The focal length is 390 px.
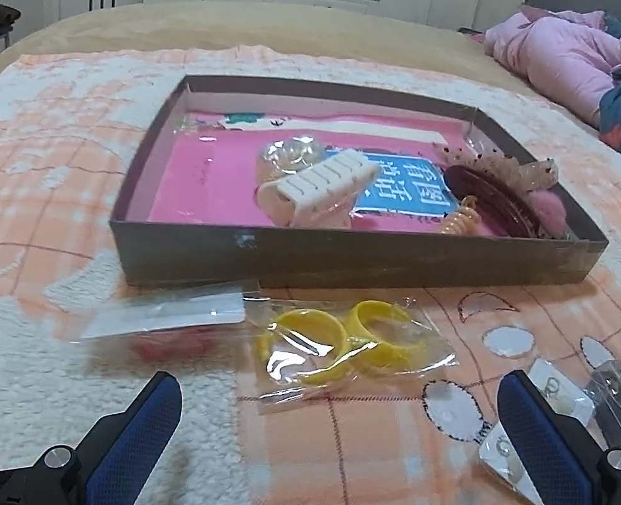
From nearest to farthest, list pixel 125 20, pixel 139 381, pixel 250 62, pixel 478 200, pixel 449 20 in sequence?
pixel 139 381 < pixel 478 200 < pixel 250 62 < pixel 125 20 < pixel 449 20

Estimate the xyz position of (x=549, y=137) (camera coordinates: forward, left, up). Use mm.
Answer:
(451, -326, 164)

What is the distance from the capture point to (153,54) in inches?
19.79

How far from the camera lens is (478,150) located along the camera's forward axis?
36.7 centimetres

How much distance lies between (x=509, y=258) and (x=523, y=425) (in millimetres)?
135

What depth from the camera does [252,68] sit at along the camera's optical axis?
1.527 feet

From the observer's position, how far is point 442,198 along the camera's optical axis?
28.0 centimetres

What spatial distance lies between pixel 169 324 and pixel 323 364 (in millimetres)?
62

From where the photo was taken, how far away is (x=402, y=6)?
7.607 feet

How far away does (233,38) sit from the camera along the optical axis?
2.111 ft

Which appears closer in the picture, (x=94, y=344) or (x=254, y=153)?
(x=94, y=344)

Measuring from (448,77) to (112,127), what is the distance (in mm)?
574

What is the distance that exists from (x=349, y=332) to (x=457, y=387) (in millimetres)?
55

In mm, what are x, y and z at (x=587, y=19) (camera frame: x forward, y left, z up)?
(1139, -1162, 1034)

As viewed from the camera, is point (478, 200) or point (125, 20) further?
point (125, 20)

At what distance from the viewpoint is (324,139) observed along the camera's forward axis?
0.326 m

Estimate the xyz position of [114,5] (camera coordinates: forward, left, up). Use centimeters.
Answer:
(230.2, 154.6, 191.9)

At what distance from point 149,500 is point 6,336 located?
104 millimetres

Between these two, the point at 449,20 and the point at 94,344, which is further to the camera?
the point at 449,20

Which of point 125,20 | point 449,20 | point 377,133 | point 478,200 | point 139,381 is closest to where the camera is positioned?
point 139,381

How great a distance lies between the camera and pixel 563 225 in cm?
23.7

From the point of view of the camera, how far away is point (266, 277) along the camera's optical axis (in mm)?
186

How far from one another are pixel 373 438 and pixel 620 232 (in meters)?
0.337
